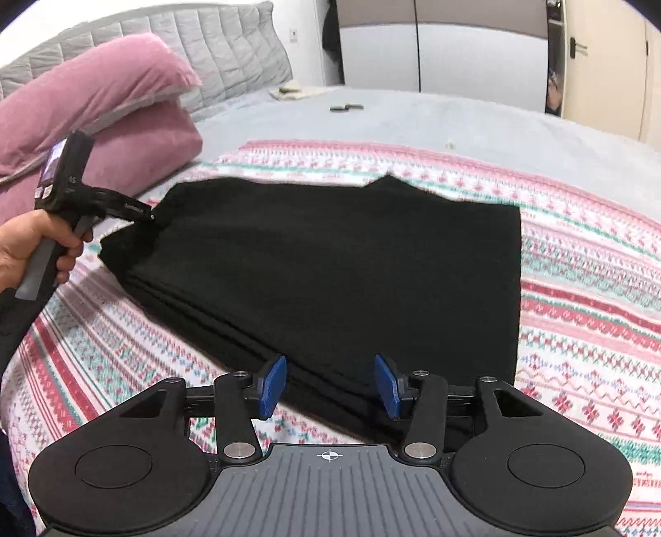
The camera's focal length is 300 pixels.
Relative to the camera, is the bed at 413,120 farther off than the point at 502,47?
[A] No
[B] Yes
A
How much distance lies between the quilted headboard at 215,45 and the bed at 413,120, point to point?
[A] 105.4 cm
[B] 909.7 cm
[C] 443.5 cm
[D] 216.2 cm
A
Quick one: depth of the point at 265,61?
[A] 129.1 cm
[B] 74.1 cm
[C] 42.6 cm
A
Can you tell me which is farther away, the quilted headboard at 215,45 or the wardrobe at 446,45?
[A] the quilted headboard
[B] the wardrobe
B
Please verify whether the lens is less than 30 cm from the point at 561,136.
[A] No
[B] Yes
A
